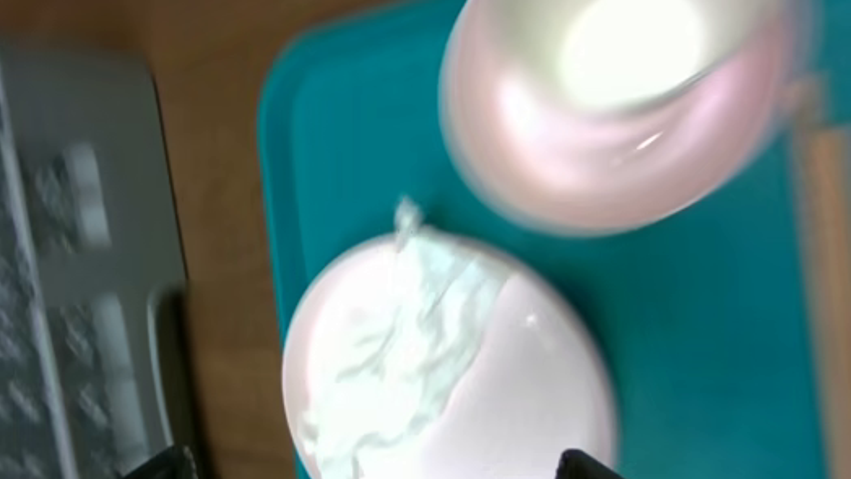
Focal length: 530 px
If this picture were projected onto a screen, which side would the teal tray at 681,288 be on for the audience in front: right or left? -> right
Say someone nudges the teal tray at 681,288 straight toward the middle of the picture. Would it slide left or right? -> left
